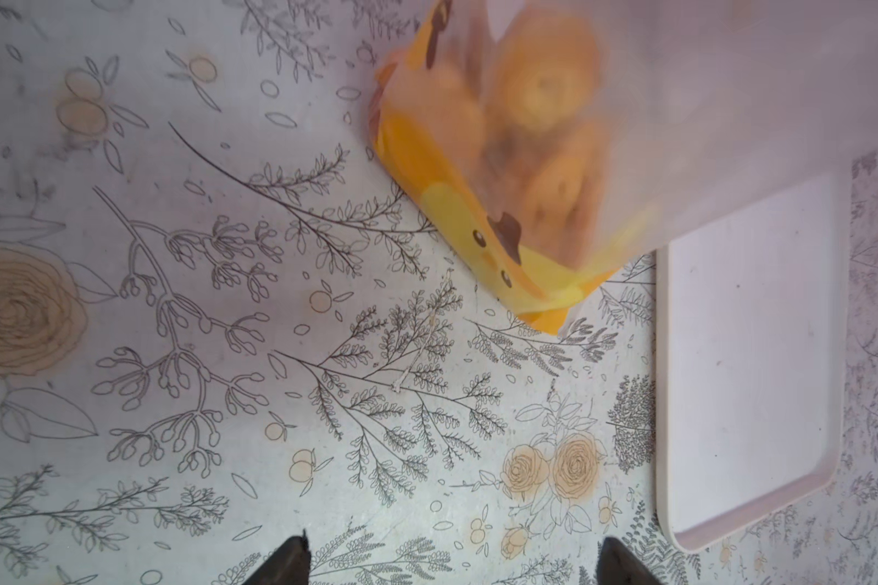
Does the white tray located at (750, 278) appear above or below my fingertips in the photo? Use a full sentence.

The white tray located at (750, 278) appears above the fingertips in the photo.

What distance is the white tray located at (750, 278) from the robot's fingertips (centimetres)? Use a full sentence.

The separation between the fingertips and the white tray located at (750, 278) measures 32.9 cm.

